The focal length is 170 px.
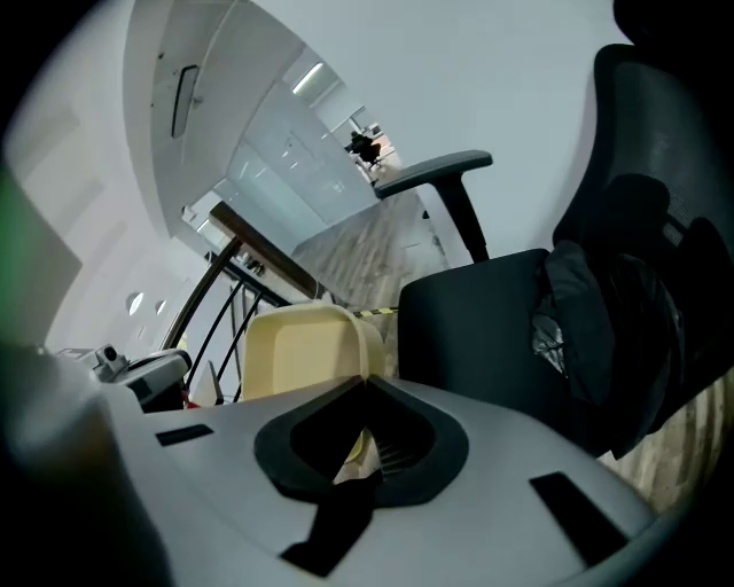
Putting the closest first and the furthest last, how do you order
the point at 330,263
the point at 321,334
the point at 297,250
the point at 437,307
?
the point at 321,334, the point at 437,307, the point at 330,263, the point at 297,250

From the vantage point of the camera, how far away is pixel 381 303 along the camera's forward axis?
131.3 centimetres

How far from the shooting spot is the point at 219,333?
196.7 cm

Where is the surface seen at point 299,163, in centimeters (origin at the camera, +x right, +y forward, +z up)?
(-102.0, 226.6, 203.8)

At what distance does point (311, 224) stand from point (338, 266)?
1.88 m

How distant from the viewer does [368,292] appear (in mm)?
1463

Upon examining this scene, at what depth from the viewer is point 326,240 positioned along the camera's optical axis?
2.93 m

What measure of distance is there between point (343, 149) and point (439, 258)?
6.721 ft

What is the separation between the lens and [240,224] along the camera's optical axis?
107.2 cm

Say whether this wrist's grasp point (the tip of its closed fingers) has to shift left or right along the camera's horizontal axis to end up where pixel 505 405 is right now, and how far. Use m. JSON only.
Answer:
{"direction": "right", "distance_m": 0.270}

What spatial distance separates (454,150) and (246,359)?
2.007ft

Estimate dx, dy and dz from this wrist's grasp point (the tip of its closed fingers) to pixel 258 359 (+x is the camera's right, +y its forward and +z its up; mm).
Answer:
(-118, 72, -25)

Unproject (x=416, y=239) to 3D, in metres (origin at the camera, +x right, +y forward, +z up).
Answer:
(0.471, 1.505, 0.491)

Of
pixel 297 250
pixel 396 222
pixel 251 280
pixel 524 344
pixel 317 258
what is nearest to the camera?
pixel 524 344

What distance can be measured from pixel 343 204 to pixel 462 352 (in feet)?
9.79

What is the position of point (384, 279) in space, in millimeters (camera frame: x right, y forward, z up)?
(166, 1447, 117)

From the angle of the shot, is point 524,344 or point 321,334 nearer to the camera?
point 321,334

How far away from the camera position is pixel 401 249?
1542mm

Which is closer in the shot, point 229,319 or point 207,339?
point 207,339

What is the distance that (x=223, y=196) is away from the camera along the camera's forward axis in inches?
108.35

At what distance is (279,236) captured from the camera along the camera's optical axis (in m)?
3.68

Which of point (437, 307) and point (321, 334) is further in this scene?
point (437, 307)

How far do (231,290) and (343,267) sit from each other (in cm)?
171.6

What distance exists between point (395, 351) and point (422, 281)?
0.67 metres

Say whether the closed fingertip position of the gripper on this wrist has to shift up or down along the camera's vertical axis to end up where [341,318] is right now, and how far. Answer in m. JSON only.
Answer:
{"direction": "up", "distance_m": 0.030}

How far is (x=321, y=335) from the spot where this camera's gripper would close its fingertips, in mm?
71

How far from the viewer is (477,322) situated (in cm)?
34.4
